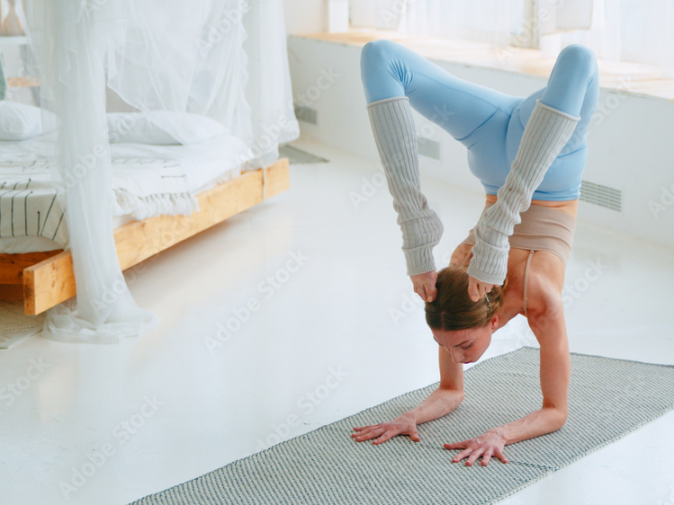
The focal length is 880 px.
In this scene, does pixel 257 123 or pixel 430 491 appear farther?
pixel 257 123

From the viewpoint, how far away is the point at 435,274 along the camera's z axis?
1.95 metres

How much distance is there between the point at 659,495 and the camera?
1866 millimetres

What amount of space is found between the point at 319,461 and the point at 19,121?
8.05 feet

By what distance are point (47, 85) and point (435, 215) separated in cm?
147

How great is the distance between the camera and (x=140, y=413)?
7.70ft

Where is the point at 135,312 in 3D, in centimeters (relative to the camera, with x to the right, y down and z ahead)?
(-68, 20, 297)

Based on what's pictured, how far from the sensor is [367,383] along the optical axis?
2515 millimetres

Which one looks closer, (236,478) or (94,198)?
(236,478)

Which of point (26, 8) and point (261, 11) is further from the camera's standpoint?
point (261, 11)

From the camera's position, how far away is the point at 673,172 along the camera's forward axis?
139 inches

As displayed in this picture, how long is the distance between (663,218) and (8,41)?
10.2 feet

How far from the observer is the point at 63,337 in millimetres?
2842

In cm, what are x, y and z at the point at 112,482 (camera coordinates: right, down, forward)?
(-51, 53, 200)

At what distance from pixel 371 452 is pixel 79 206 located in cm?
132

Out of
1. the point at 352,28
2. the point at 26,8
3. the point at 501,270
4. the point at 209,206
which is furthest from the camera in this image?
the point at 352,28

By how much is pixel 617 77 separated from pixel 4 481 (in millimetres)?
3197

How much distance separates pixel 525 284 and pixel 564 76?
0.49 m

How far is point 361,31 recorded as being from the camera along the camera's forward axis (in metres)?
6.68

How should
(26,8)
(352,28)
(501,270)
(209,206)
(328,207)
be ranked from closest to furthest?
1. (501,270)
2. (26,8)
3. (209,206)
4. (328,207)
5. (352,28)

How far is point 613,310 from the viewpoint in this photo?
3.02 m

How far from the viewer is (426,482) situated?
6.39 ft

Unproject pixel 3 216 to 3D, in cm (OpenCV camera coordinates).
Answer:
(-110, -12, 288)
